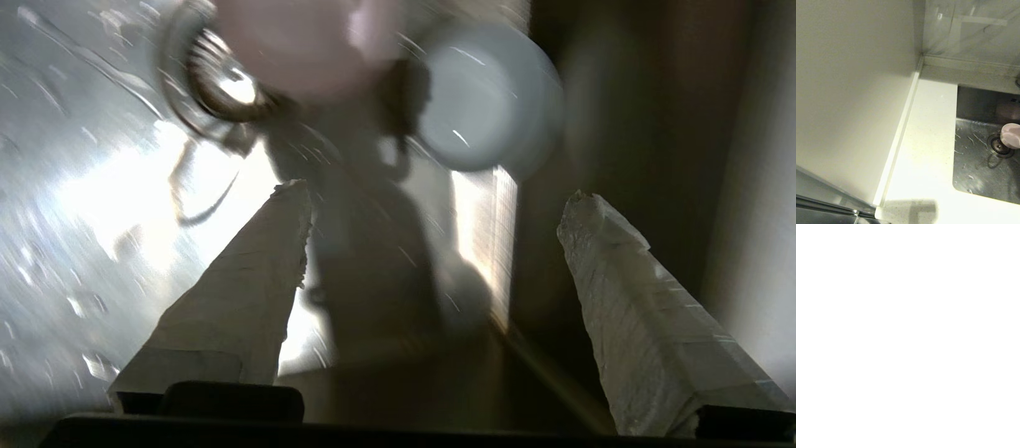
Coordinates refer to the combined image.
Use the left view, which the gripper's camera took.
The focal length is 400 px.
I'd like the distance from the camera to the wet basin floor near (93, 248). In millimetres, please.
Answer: 304 mm or so.
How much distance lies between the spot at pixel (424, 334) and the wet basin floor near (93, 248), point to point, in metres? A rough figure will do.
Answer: Around 0.29 m.
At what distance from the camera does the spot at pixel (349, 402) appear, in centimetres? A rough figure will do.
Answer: Estimated at 36 cm.
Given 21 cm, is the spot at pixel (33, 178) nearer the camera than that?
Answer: no
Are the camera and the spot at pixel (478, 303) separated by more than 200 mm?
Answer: yes
